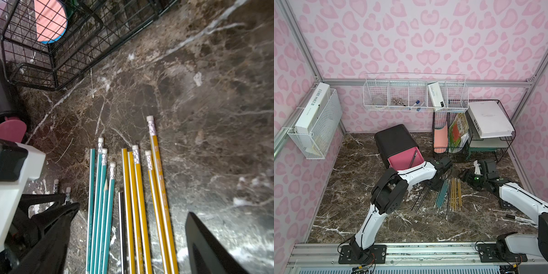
Could you estimate how far the rack at <67, 47> is from the camera?
A) 42cm
B) 24cm
B
Should you shift left or right to be lined up with the rack at <67, 47>?
A) left
B) right
A
